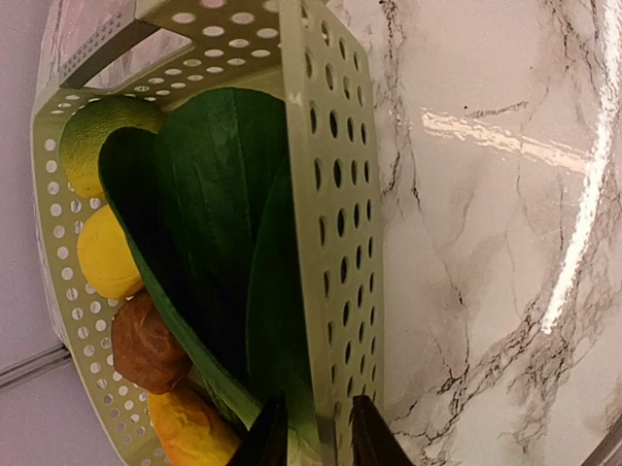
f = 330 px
left or right: which way should the yellow lemon seen at (109, 267) move to be centred horizontally in the shot? Answer: right
Does a 200 millimeters forward stroke of the gripper carry the fingertips past the yellow lemon seen at (109, 267)? True or false? Answer: True
The basket seen at (286, 49) doesn't move. Which way, right or left, does the yellow lemon seen at (109, 267) need to travel in the image to reach it? Answer: right
Compared with the yellow lemon seen at (109, 267), is the basket seen at (286, 49) closer to the camera or farther from it? Answer: closer
